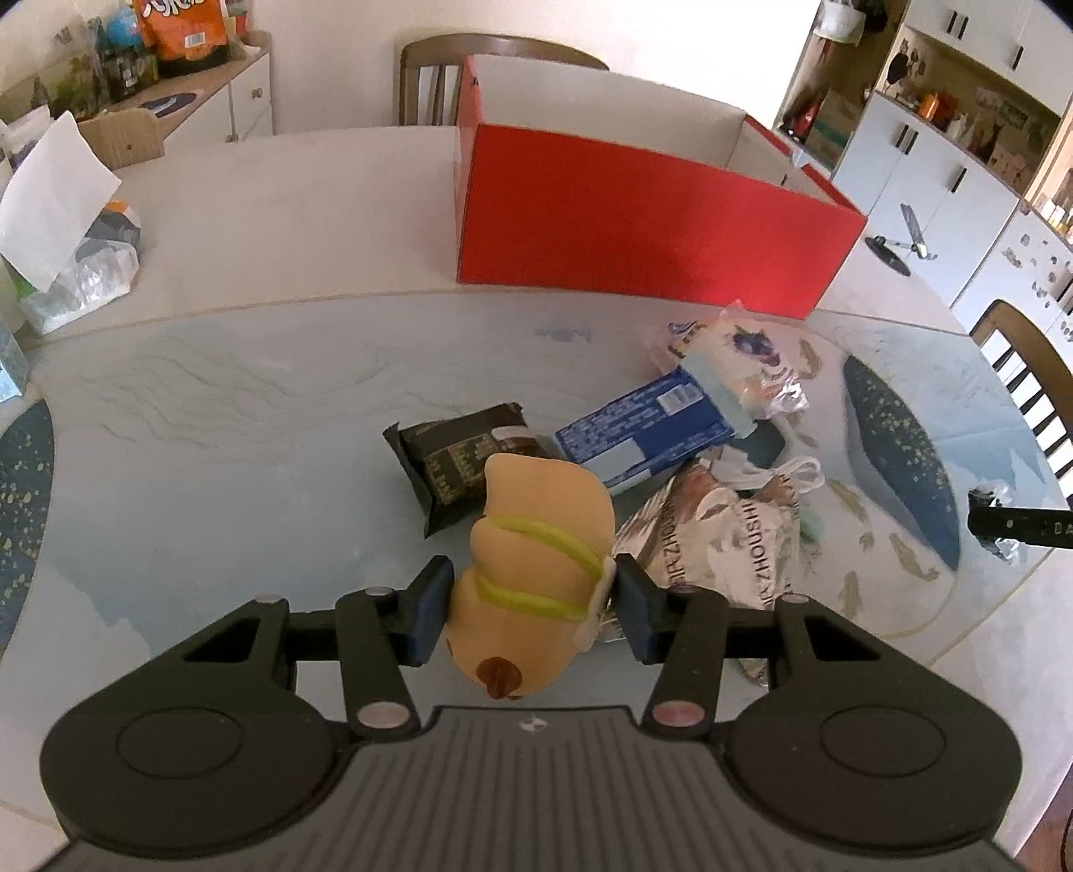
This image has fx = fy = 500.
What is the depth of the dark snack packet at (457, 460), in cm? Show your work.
True size ≈ 5.4 cm
Edges: (410, 480), (531, 431)
Size in the image = √((531 − 410)² + (480 − 431)²) = 131 px
Depth = focal length × true size ÷ size in the image = 500 × 5.4 ÷ 131 = 20.6 cm
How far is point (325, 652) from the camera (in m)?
0.086
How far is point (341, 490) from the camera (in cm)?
21.0
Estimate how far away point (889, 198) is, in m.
1.752
